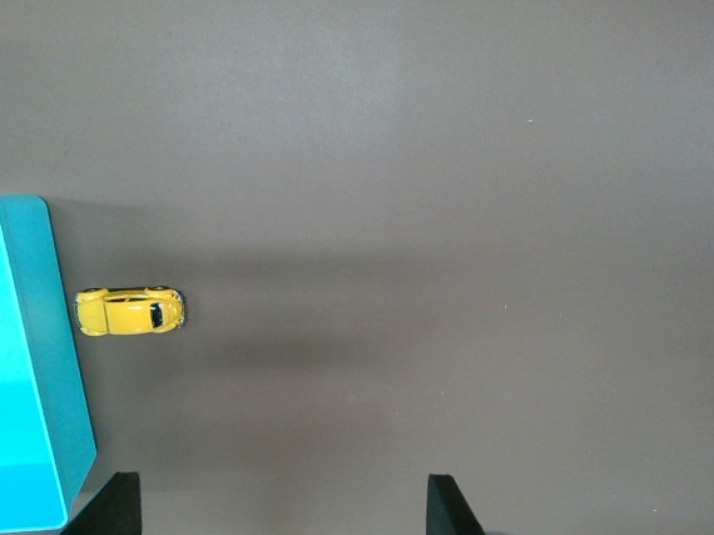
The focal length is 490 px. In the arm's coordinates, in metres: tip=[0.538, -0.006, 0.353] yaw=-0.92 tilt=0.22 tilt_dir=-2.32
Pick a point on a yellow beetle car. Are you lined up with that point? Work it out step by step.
Yellow beetle car: pixel (129, 312)
Going straight down, the gripper lands at: (292, 256)
Gap right in the image ≈ -0.165 m
Gap up in the image ≈ -0.044 m
Image right, in the arm's axes = (cos(yaw), sin(yaw)) = (cos(-0.92), sin(-0.92)) = (0.606, -0.796)
Image up, in the arm's axes = (-sin(yaw), cos(yaw)) = (0.796, 0.606)
Move = gap right × image right + gap up × image up = -0.165 × (0.606, -0.796) + (-0.044) × (0.796, 0.606) = (-0.135, 0.105) m
Goal = tip + move = (0.538, -0.006) + (-0.135, 0.105) = (0.403, 0.099) m
Length of the move = √((-0.135)² + 0.105²) = 0.171 m
Lined up (within 0.02 m)? 0.171 ≥ 0.02, so no
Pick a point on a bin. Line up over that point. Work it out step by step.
Bin: pixel (53, 371)
Going straight down, the gripper lands at: (292, 256)
Gap right in the image ≈ -0.233 m
Gap up in the image ≈ -0.090 m
Image right, in the arm's axes = (cos(yaw), sin(yaw)) = (cos(-0.92), sin(-0.92)) = (0.606, -0.796)
Image up, in the arm's axes = (-sin(yaw), cos(yaw)) = (0.796, 0.606)
Move = gap right × image right + gap up × image up = -0.233 × (0.606, -0.796) + (-0.090) × (0.796, 0.606) = (-0.213, 0.131) m
Goal = tip + move = (0.538, -0.006) + (-0.213, 0.131) = (0.325, 0.125) m
Length of the move = √((-0.213)² + 0.131²) = 0.250 m
Already lined up (within 0.02 m)? 0.250 ≥ 0.02, so no
